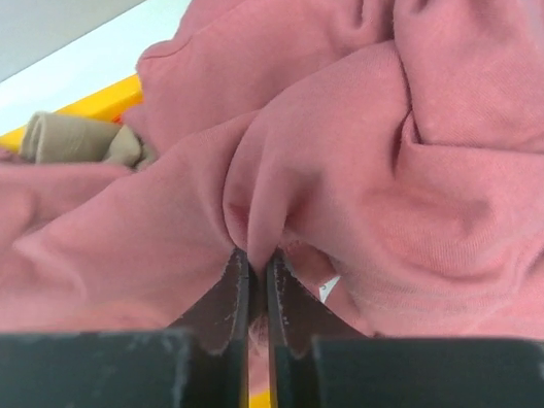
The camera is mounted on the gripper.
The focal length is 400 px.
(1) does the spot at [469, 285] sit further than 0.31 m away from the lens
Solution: no
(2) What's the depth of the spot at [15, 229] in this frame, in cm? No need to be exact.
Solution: 19 cm
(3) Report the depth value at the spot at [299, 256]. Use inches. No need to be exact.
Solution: 6 in
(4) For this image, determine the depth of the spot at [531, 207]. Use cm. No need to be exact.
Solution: 13 cm
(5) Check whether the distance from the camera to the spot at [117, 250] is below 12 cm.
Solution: no
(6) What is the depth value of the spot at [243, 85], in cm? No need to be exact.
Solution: 16 cm
